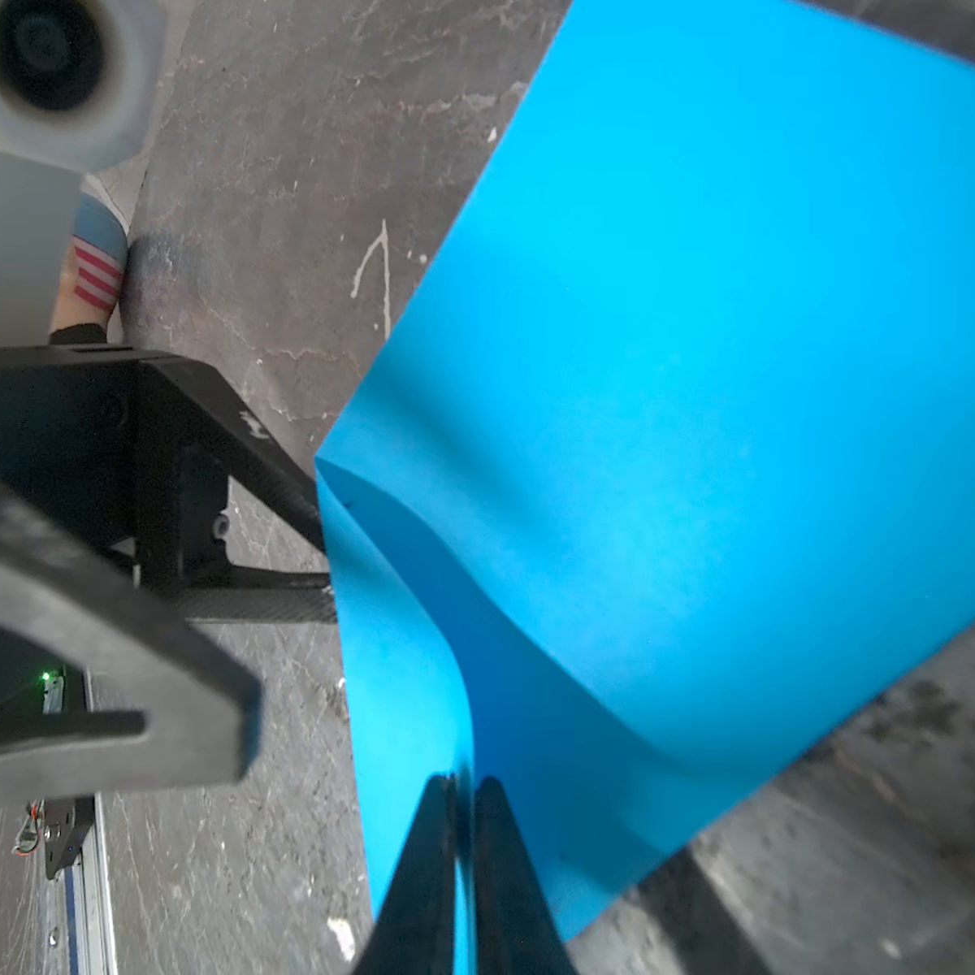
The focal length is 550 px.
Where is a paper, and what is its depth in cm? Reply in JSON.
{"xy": [814, 381], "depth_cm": 7.5}
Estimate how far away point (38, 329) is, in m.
0.126
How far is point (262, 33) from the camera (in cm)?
27.2
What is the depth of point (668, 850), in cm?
8.9
